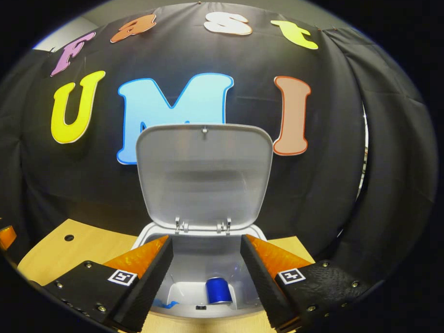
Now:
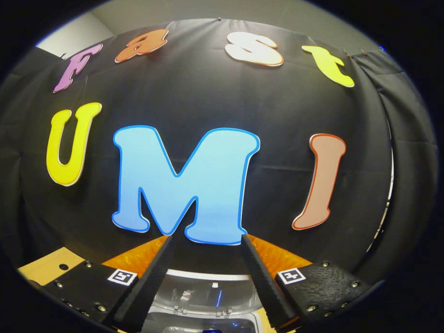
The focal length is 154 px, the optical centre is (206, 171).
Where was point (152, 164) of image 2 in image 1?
[152, 103]
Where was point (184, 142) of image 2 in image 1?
[176, 85]
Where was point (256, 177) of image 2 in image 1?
[233, 104]
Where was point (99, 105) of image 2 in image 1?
[103, 72]
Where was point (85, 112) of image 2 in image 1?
[89, 80]
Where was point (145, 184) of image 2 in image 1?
[146, 119]
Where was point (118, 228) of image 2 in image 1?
[123, 166]
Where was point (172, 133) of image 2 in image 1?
[165, 81]
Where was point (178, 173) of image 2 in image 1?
[172, 105]
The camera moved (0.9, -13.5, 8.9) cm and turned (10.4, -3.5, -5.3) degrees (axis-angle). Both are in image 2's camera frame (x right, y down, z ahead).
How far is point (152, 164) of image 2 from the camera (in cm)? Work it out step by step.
Same point in image 1: (152, 103)
Lens distortion: too large to triangulate
Estimated depth ≈ 31.6 cm
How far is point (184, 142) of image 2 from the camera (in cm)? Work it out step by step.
Same point in image 1: (176, 85)
Lens distortion: too large to triangulate
Estimated depth ≈ 31.8 cm
